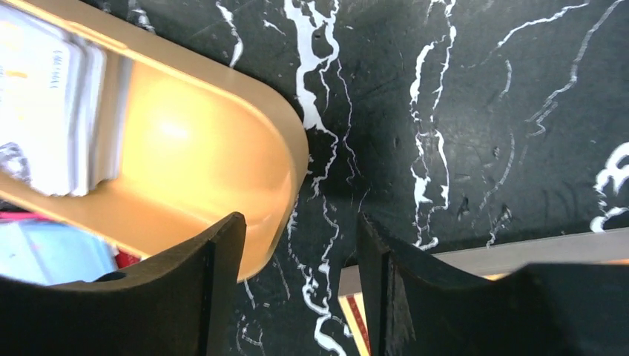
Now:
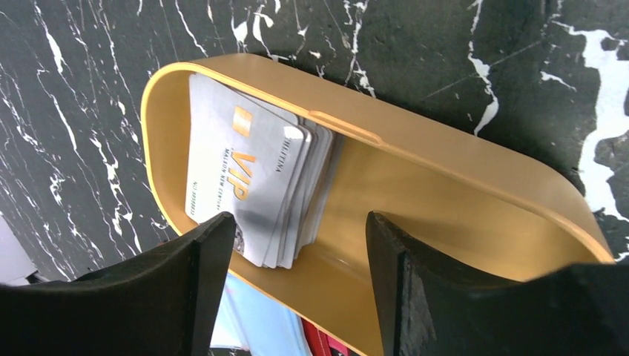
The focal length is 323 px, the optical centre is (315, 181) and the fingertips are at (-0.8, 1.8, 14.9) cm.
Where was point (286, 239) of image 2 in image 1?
[75, 163]
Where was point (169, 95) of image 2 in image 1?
out of view
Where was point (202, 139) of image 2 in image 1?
out of view
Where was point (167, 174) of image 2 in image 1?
out of view
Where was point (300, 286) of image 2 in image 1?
[98, 211]
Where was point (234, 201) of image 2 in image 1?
[11, 122]
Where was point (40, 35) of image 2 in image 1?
out of view
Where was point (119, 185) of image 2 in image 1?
out of view
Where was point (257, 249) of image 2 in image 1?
[44, 174]
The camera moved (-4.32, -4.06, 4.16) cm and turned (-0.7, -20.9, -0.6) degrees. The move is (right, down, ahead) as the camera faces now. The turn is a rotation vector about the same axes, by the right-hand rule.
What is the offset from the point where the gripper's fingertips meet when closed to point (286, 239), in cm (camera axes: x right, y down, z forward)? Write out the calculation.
Match in image 1: (75, 163)
Lens distortion: small
Corrected for the turn = (75, 163) rotated by (0.7, 20.9, 0.6) degrees = (224, 161)
Disparity in y = 161 − 239 = -78 px
Pixels from centre = 161 − 181 = -20 px
Depth = (focal length × move down − pixels from centre × move ahead) / disparity = (323 × (-4.06) − (-20) × 4.16) / (-78) = (-1311.38 − (-83.2)) / (-78) = -1228.18 / (-78) = 15.7 cm
Right of the camera = (x − centre x) × depth / focal length = (286 − 315) × 15.7 / 323 = -1.4 cm
Down from the camera = (y − centre y) × depth / focal length = (239 − 181) × 15.7 / 323 = 2.8 cm
Offset = (right, down, depth) − fingertips = (-1.4, 2.8, 15.7) − (-0.8, 1.8, 14.9) = (-0.6, 1.0, 0.8) cm
Would the fingertips close on that exact spot? maybe
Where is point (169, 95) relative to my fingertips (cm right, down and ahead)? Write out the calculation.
Match in image 1: out of view, so can't triangulate
Estimated depth ≈ 14.0 cm
Right of the camera = (x − centre x) × depth / focal length = (169 − 315) × 14.0 / 323 = -6.3 cm
Down from the camera = (y − centre y) × depth / focal length = (95 − 181) × 14.0 / 323 = -3.7 cm
Offset = (right, down, depth) − fingertips = (-6.3, -3.7, 14.0) − (-0.8, 1.8, 14.9) = (-5.5, -5.5, -0.9) cm
Would the fingertips close on that exact spot? no
